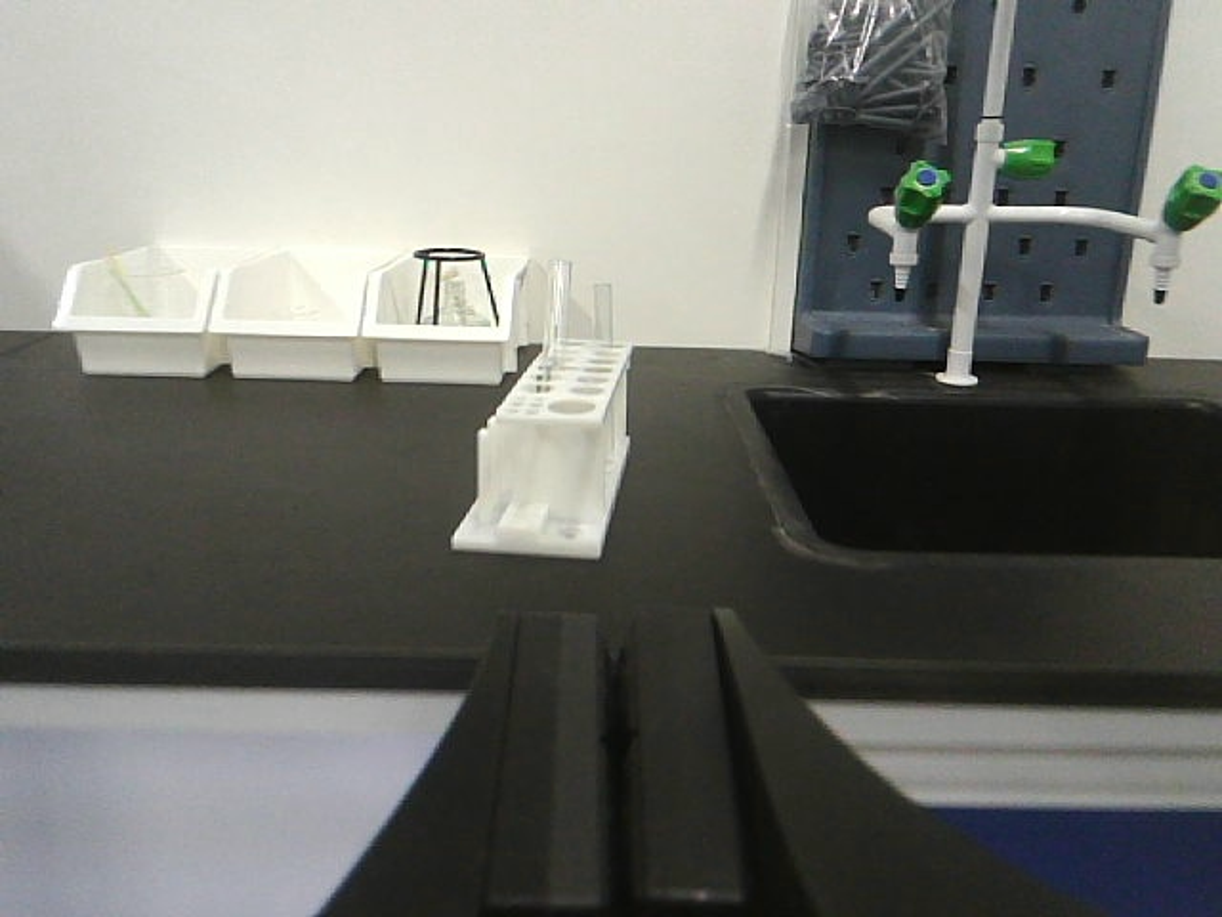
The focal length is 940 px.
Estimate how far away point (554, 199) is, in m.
1.176
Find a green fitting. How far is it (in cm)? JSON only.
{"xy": [923, 186], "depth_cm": 82.5}
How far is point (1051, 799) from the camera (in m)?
0.547
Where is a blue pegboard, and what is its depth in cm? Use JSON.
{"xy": [1089, 56], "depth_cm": 109.5}
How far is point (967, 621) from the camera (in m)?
0.546
